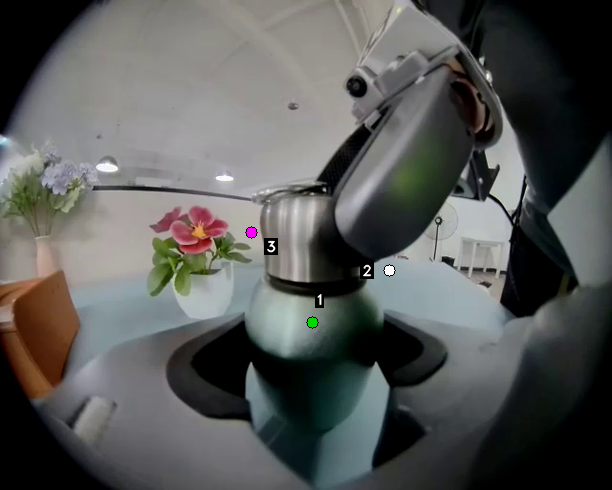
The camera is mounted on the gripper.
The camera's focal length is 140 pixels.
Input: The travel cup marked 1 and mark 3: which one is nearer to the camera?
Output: the travel cup marked 1
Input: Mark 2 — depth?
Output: 40 cm
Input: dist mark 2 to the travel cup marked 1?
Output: 43 cm
